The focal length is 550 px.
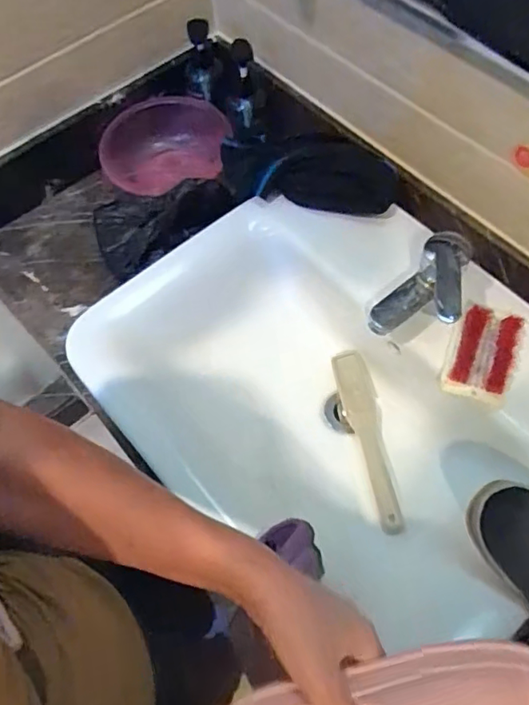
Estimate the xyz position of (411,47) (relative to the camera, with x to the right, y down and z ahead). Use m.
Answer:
(0.151, -0.313, 0.563)

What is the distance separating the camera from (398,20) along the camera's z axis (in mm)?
547

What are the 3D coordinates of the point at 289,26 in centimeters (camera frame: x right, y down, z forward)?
(3.2, -41.8, 70.3)

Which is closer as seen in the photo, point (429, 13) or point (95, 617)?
point (95, 617)

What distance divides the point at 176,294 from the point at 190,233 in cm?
8.1

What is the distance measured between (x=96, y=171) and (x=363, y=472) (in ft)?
1.840

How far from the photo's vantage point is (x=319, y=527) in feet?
1.881

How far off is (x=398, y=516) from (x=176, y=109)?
62.2 centimetres

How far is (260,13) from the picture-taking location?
71.1 centimetres

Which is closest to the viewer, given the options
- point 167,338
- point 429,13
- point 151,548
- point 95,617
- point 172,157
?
point 151,548

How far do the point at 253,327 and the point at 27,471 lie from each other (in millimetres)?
375

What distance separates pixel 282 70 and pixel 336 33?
0.139 metres

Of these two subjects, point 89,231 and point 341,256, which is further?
point 89,231

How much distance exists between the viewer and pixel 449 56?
1.741 feet

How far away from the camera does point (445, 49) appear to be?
52.4 cm

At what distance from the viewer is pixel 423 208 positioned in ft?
2.143

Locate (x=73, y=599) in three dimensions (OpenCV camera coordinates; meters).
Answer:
(-0.132, 0.171, 0.379)

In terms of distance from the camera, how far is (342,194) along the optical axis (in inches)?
25.21

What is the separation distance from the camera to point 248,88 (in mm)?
731

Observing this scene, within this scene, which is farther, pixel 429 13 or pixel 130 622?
pixel 429 13

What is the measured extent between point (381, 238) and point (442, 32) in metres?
0.214

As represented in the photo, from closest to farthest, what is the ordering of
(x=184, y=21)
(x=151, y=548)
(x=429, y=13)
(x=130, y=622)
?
(x=151, y=548)
(x=130, y=622)
(x=429, y=13)
(x=184, y=21)

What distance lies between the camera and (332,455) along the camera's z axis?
2.081ft
